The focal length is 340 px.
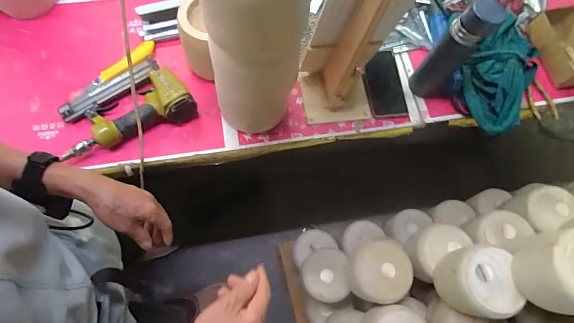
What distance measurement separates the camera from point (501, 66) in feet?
2.365

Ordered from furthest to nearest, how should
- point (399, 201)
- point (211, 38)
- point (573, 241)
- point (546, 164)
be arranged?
point (546, 164) → point (399, 201) → point (573, 241) → point (211, 38)

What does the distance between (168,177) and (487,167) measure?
4.271ft

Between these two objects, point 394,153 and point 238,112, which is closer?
point 238,112

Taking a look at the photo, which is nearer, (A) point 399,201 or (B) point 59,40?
(B) point 59,40

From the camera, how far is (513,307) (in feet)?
2.075

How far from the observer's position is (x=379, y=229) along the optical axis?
43.77 inches

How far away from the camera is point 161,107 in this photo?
0.653 meters

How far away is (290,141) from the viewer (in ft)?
2.334

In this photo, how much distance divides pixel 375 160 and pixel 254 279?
1.058m

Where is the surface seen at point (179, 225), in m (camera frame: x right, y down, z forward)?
(-0.399, 0.237, 1.264)

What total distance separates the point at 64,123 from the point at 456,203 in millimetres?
1149

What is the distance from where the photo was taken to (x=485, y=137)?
58.75 inches

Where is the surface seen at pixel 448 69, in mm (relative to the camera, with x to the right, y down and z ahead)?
(339, -193, 731)

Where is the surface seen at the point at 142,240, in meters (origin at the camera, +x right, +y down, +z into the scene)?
(-0.212, 0.116, 0.500)

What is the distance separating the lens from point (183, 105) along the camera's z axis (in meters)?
0.656

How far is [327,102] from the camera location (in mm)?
737

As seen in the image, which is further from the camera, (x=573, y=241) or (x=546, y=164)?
(x=546, y=164)

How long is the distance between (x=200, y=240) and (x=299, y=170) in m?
0.455

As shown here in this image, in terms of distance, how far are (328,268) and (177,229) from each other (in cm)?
62.1

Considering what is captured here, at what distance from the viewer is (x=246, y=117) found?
0.622 m

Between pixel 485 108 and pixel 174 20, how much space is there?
0.706 m

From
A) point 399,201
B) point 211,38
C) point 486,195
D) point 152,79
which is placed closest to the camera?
point 211,38
